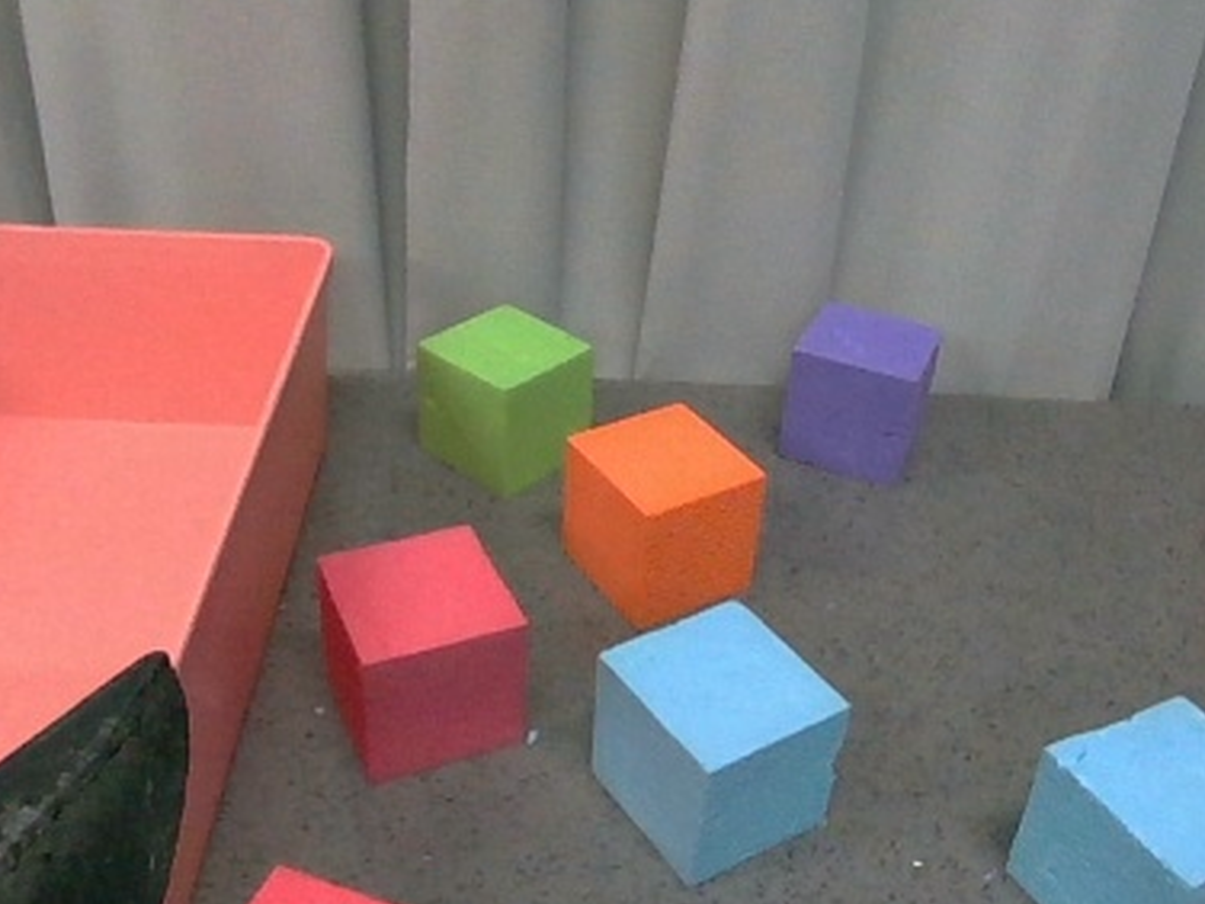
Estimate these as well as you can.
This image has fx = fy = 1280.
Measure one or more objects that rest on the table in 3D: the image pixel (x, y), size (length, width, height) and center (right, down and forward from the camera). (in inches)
- light blue cube: [713, 735]; [2.5, 2.4, 2.4]; [1.5, 4.1, 17.2] in
- pink cube: [424, 639]; [2.6, 2.3, 2.4]; [-2.7, 3.1, 18.3] in

